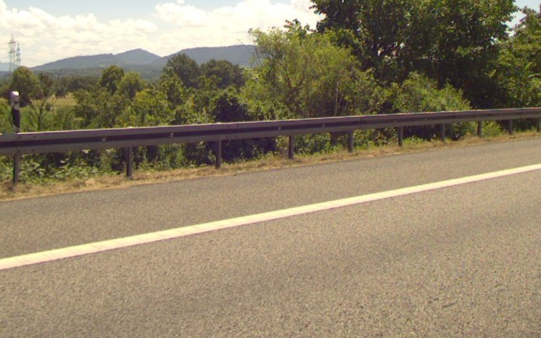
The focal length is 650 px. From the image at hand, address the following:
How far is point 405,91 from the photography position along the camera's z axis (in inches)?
923

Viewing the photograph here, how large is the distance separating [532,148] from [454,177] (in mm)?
5787

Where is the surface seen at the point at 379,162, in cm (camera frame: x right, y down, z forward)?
(201, -13, 1250)

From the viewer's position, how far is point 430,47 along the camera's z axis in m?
28.9

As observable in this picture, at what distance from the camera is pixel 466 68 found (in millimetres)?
27844

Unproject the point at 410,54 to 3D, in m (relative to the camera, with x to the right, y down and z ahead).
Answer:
(5.77, -4.56, 27.31)

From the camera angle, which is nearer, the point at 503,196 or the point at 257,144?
the point at 503,196

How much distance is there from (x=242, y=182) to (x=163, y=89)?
7.94m

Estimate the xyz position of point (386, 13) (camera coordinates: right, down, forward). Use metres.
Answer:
(4.69, -6.06, 26.36)

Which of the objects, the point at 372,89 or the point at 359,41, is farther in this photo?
the point at 359,41

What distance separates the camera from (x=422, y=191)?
9.45 metres

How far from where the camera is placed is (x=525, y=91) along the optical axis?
91.8ft

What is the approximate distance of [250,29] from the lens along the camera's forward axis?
64.1 feet

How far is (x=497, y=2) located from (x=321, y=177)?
20.8 meters

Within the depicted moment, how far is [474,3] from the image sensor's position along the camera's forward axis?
2850 centimetres

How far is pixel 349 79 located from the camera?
20452mm

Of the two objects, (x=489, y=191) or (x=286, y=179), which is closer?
(x=489, y=191)

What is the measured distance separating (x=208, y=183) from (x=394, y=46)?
1875 centimetres

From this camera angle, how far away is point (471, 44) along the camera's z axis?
27.4m

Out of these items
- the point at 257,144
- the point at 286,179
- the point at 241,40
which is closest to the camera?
the point at 286,179

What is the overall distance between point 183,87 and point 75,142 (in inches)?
305

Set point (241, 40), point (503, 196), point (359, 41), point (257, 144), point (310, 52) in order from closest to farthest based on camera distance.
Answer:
point (503, 196)
point (257, 144)
point (310, 52)
point (241, 40)
point (359, 41)

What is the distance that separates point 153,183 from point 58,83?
17.5ft
